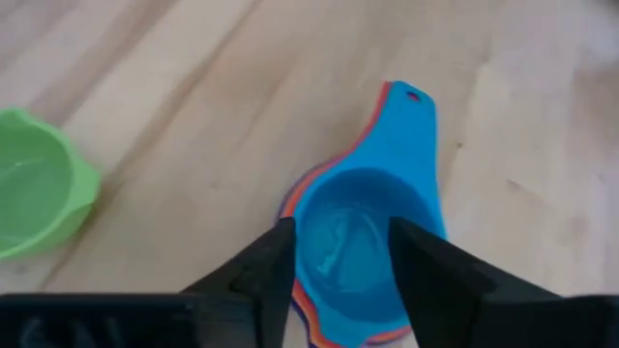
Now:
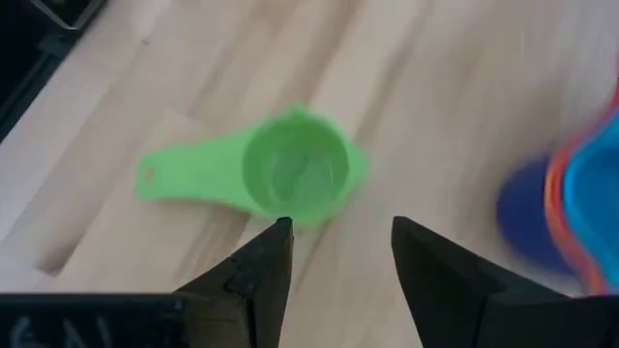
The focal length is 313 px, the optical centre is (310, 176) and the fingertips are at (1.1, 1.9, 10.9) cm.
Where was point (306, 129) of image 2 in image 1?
[28, 134]
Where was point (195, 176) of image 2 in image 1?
out of view
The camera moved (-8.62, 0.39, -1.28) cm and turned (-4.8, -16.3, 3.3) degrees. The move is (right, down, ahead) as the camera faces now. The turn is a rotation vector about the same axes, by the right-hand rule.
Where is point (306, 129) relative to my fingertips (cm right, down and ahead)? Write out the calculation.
Same point in image 1: (28, 134)
Lens distortion: small
Without the rotation = (28, 134) rotated by (4.8, 16.3, -3.3) degrees = (155, 128)
Parallax in x = 155 − 306 = -151 px
Pixels from centre = 155 − 310 = -155 px
Depth = (focal length × move right − pixels from centre × move ahead) / parallax = (313 × (-8.62) − (-155) × (-1.28)) / (-151) = (-2698.06 − 198.4) / (-151) = -2896.46 / (-151) = 19.2 cm
Right of the camera = (x − centre x) × depth / focal length = (306 − 310) × 19.2 / 313 = -0.2 cm
Down from the camera = (y − centre y) × depth / focal length = (129 − 176) × 19.2 / 313 = -2.9 cm
Offset = (right, down, depth) − fingertips = (-0.2, -2.9, 19.2) − (1.1, 1.9, 10.9) = (-1.3, -4.8, 8.3) cm
Would the fingertips close on that exact spot? no
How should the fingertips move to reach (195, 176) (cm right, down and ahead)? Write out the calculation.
Same point in image 1: out of view, so can't triangulate
Estimated depth ≈ 18.1 cm
Right of the camera = (x − centre x) × depth / focal length = (195 − 310) × 18.1 / 313 = -6.7 cm
Down from the camera = (y − centre y) × depth / focal length = (176 − 176) × 18.1 / 313 = 0.0 cm
Offset = (right, down, depth) − fingertips = (-6.7, 0.0, 18.1) − (1.1, 1.9, 10.9) = (-7.8, -1.9, 7.2) cm
Would the fingertips close on that exact spot? no
